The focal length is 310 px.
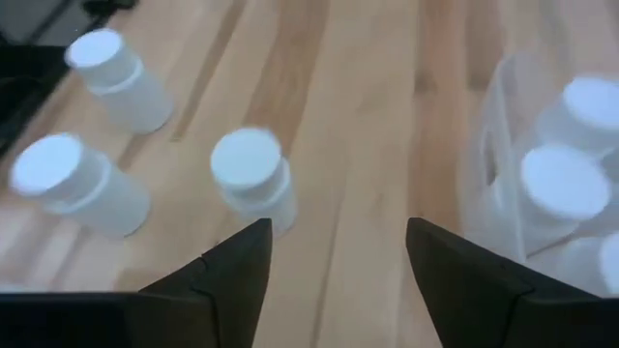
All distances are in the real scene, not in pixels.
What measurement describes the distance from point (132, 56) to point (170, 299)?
222 mm

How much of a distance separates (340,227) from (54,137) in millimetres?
173

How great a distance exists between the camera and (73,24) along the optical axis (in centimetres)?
33.3

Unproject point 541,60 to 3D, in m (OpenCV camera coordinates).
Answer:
(0.198, -0.100, 0.267)

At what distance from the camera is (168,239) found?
212 millimetres

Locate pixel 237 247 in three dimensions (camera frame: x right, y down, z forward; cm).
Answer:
(-1.8, 1.8, 8.0)

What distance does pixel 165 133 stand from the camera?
255mm

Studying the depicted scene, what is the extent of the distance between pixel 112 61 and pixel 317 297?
199mm

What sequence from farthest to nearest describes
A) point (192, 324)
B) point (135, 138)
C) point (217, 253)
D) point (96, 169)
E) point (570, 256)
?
point (135, 138) → point (96, 169) → point (570, 256) → point (217, 253) → point (192, 324)

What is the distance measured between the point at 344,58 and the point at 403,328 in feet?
0.723

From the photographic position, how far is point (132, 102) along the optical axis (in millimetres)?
229

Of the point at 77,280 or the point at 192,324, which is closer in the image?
the point at 192,324

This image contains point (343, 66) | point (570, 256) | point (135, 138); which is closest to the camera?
point (570, 256)

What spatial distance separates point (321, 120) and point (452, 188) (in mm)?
109

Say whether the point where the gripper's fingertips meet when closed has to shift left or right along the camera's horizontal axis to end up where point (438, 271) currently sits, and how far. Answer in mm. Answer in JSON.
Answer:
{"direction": "right", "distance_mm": 24}

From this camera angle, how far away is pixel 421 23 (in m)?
0.299

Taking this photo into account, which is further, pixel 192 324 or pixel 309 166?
pixel 309 166

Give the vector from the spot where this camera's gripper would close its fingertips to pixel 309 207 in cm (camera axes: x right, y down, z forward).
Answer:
(-1.1, 0.3, 10.8)

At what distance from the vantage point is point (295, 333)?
0.181 m

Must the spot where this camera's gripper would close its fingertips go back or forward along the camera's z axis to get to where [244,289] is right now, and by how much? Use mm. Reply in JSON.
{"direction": "back", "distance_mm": 33}

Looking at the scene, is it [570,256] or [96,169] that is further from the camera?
[96,169]

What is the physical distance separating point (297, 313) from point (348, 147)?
0.121 meters

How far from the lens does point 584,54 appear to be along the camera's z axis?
26.7 cm

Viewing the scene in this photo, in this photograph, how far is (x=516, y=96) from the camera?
0.251 meters

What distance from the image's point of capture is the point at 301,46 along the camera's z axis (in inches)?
11.54

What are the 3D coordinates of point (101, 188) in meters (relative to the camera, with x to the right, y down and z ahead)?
(-0.118, 0.007, 0.176)

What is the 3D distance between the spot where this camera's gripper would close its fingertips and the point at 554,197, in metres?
0.096
